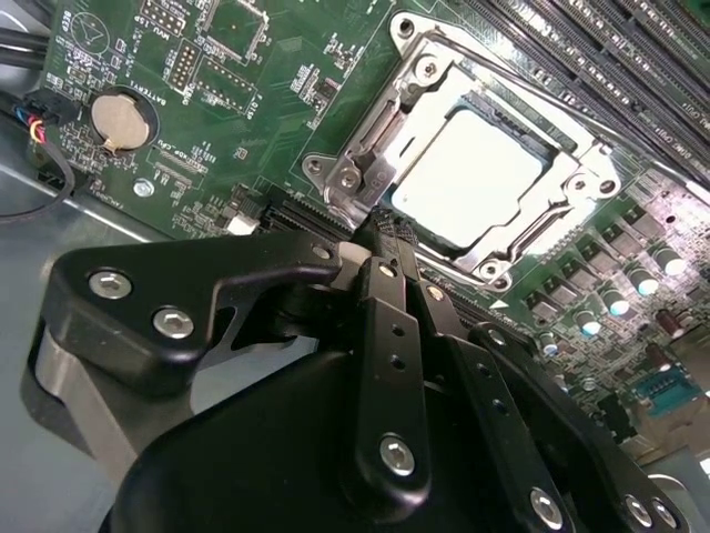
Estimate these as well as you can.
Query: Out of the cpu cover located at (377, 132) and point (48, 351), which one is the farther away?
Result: cpu cover located at (377, 132)
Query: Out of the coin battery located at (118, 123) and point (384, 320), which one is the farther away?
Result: coin battery located at (118, 123)
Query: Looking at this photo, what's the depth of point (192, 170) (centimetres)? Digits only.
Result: 16.9
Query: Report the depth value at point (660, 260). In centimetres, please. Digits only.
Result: 17.5
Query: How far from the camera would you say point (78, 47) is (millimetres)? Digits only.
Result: 146
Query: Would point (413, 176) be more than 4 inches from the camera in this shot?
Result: yes
